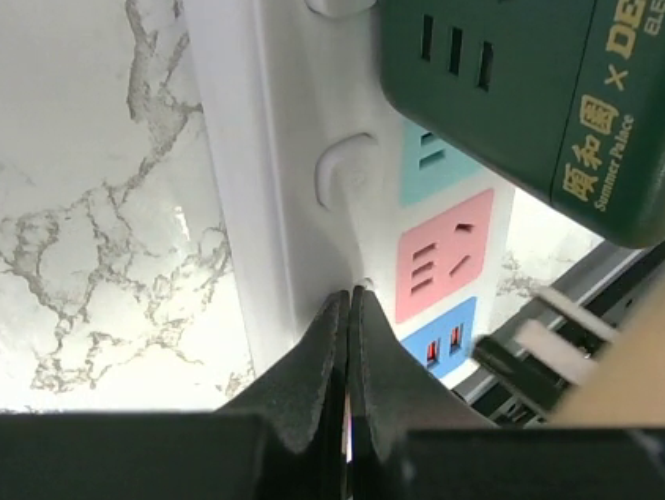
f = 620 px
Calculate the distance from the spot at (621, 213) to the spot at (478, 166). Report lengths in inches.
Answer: It's about 3 inches.
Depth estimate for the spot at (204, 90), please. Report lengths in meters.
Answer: I'd say 0.13 meters.
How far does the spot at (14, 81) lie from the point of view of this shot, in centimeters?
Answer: 11 centimeters from the camera.
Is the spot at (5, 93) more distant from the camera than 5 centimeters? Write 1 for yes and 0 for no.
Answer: 1
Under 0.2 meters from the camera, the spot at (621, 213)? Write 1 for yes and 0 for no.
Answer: 1
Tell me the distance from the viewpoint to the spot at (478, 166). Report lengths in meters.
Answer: About 0.16 meters.
